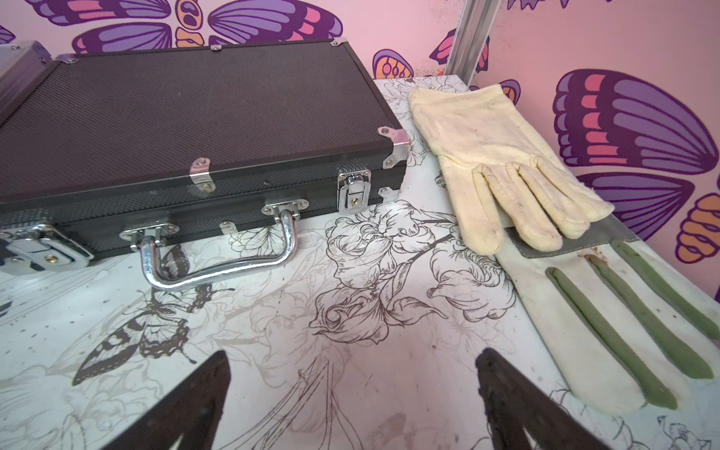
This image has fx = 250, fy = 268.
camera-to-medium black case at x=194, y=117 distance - 20.2 centimeters
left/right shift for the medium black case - left 12.9 centimeters
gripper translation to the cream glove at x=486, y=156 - right 12.8 centimeters, up 3.0 centimeters and forward 18.6 centimeters
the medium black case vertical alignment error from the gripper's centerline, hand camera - up 6.7 centimeters
